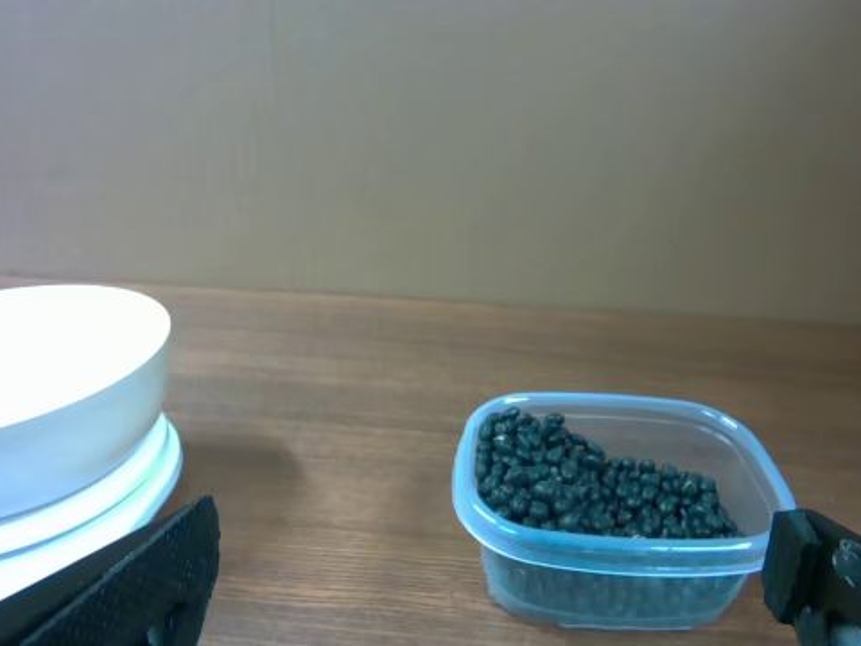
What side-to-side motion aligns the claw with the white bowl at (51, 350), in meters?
0.289 to the left

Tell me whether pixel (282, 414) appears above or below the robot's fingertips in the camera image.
above

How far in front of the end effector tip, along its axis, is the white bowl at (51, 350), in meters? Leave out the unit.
0.253

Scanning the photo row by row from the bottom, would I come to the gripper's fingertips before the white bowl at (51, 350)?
yes

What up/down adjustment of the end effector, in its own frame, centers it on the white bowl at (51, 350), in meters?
0.098 down

